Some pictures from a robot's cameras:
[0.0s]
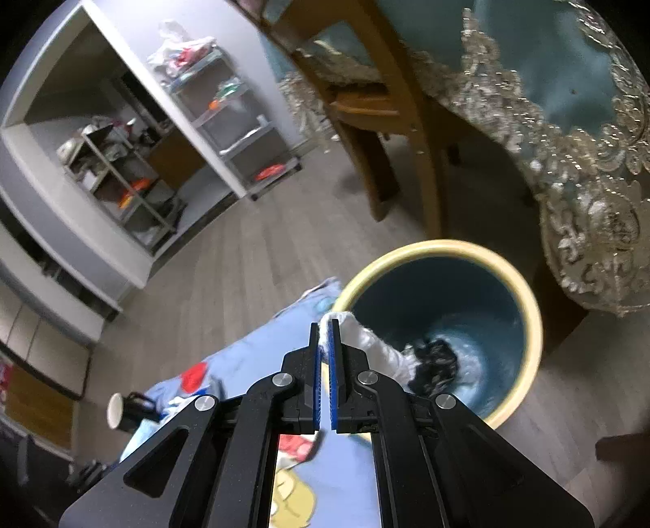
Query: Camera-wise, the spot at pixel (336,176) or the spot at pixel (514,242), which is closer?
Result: spot at pixel (514,242)
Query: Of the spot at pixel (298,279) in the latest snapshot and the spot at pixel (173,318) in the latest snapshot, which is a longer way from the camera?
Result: spot at pixel (173,318) in the latest snapshot
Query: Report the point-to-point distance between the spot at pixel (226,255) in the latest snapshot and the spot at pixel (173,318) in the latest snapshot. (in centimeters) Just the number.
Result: 43.4
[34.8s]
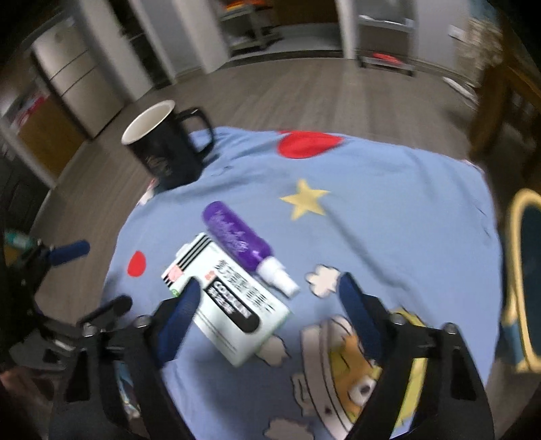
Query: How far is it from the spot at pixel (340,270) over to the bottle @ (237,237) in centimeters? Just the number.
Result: 10.2
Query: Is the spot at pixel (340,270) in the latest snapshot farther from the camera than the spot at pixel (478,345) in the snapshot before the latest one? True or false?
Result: False.
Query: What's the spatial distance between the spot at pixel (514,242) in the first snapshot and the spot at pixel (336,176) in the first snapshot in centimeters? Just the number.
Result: 80.6
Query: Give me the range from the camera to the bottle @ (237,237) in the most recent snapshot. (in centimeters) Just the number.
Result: 19.6
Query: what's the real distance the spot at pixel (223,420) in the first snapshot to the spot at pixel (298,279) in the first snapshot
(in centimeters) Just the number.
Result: 74.5
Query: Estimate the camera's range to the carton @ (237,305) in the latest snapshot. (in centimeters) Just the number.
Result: 17.1
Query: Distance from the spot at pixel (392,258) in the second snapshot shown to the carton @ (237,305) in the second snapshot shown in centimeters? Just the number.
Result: 15.0
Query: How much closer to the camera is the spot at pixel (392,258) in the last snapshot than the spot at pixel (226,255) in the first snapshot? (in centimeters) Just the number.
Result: 97.5
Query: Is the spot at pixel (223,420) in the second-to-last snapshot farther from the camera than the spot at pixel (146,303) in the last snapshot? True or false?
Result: False.
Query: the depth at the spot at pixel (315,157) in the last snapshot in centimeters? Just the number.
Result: 25.4
